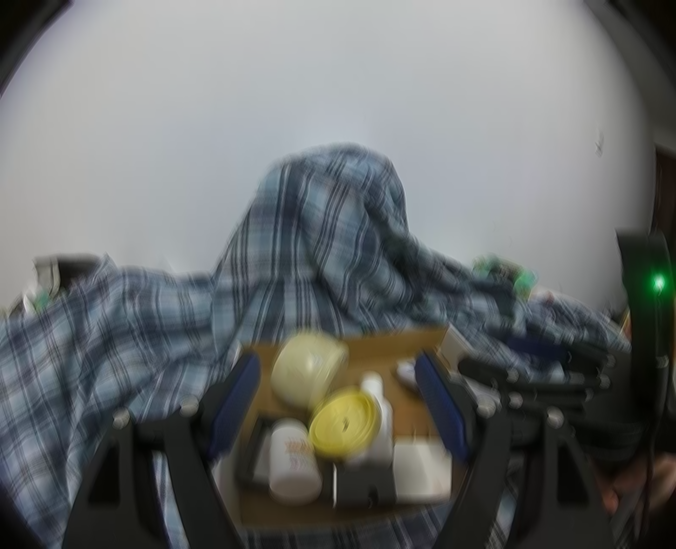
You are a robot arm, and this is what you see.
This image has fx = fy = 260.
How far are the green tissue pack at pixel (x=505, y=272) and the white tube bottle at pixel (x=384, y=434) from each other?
About 16.0 inches.

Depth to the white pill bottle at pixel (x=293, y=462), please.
About 5.2 inches.

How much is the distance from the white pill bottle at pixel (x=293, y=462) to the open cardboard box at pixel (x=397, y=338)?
About 7.2 inches.

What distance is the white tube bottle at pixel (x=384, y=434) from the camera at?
About 6.4 inches.

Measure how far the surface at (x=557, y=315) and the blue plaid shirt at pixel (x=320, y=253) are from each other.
About 17.0 inches.

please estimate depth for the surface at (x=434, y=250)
About 20.0 inches.

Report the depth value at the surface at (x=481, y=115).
About 15.4 inches.

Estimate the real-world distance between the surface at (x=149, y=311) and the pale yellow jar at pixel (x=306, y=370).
About 7.9 inches.

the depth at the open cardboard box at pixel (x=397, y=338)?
About 11.0 inches.

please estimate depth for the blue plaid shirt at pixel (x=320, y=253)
About 10.5 inches.

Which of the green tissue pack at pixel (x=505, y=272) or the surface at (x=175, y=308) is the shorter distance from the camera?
The surface at (x=175, y=308).

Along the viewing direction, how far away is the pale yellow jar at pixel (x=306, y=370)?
About 7.6 inches.

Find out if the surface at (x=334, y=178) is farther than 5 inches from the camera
Yes.

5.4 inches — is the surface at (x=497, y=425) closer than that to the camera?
Yes.

